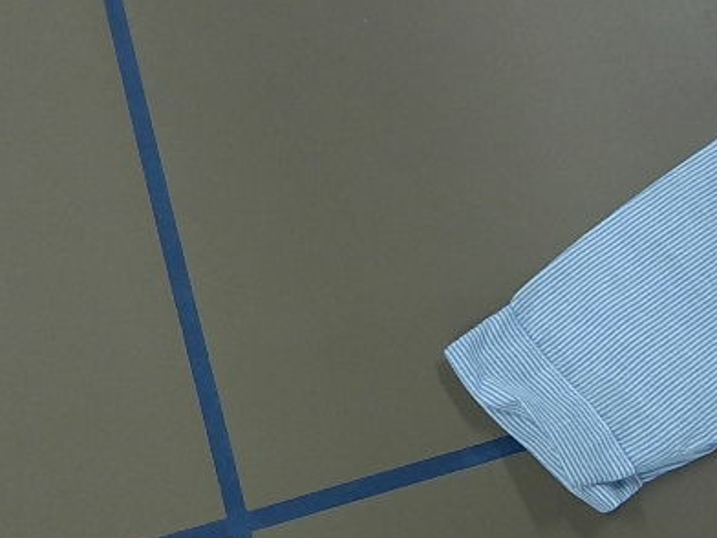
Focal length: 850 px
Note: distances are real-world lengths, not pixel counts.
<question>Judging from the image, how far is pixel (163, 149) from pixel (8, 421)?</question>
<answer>15.9 centimeters</answer>
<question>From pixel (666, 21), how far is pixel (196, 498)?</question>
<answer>36.2 centimeters</answer>
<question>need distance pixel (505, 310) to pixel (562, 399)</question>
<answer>5.4 centimeters</answer>
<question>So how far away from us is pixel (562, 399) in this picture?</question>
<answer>41.5 centimeters</answer>
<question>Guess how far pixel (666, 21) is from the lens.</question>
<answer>47.6 centimeters</answer>
